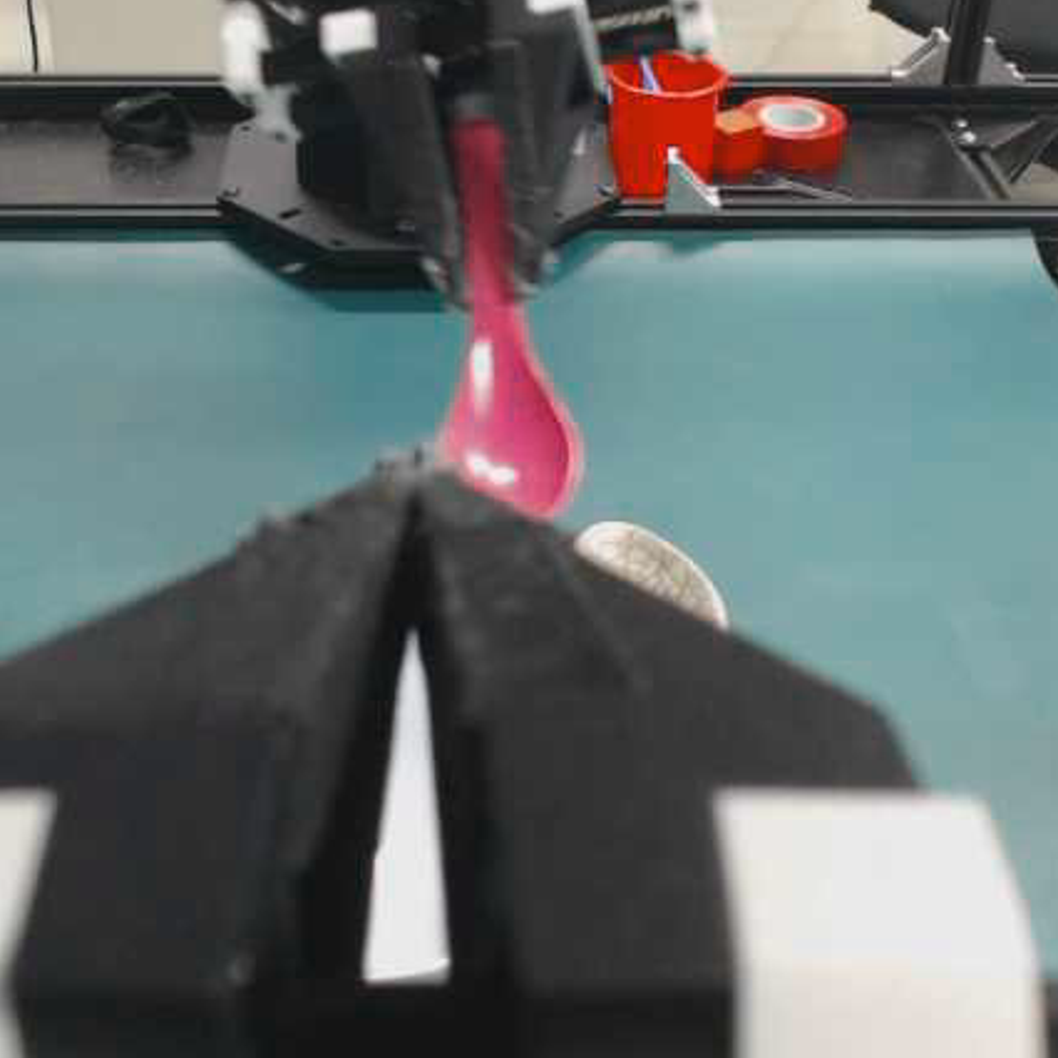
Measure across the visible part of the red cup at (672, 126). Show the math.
Real size: about 5.6 cm
Edges: (609, 129), (713, 125)
Apparent size = sqrt((713 - 609)^2 + (129 - 125)^2) = 104 px
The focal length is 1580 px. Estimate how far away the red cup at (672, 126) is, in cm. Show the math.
Depth = focal length * real size / apparent size = 1580 * 5.6 / 104 = 85.1 cm
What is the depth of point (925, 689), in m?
0.56
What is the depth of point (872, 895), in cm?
5.6
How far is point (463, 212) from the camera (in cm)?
38.9
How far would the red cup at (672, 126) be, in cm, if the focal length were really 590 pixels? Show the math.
Depth = focal length * real size / apparent size = 590 * 5.6 / 104 = 31.8 cm
